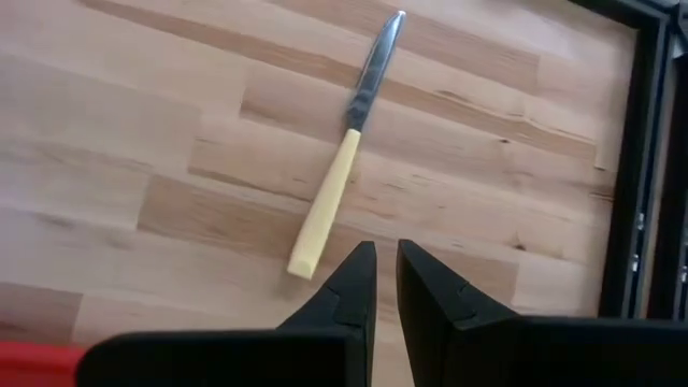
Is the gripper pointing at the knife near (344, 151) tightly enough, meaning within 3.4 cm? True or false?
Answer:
true
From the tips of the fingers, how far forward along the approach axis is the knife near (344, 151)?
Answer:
The knife near (344, 151): 15.3 cm.
